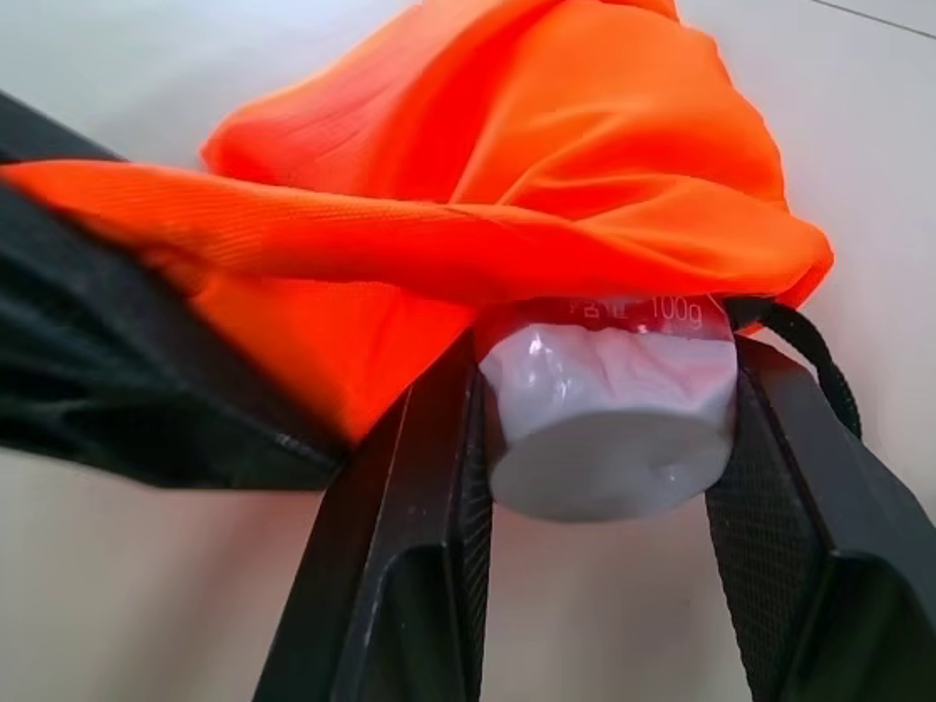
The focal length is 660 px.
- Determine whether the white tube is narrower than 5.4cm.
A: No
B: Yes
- B
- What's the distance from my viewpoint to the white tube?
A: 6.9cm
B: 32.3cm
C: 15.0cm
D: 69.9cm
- A
